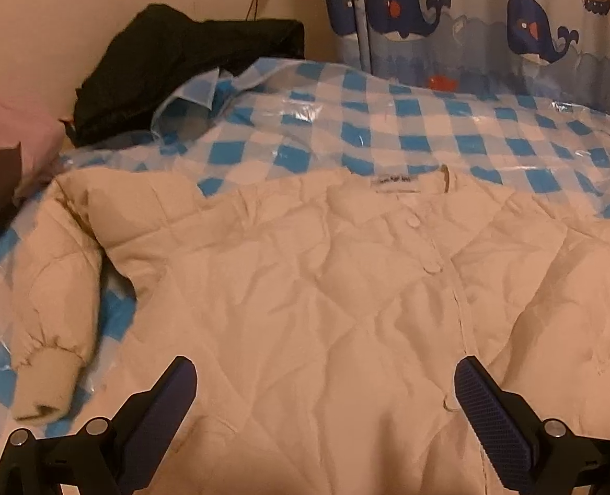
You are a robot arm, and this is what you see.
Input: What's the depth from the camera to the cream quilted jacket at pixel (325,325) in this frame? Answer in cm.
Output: About 21.0 centimetres from the camera.
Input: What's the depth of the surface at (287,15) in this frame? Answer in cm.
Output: About 91.9 centimetres from the camera.
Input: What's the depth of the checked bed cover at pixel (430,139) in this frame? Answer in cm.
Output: About 54.0 centimetres from the camera.
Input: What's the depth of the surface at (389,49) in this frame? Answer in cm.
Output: About 81.2 centimetres from the camera.
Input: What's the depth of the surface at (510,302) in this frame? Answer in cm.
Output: About 20.9 centimetres from the camera.
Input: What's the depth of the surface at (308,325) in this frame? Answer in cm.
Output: About 21.1 centimetres from the camera.
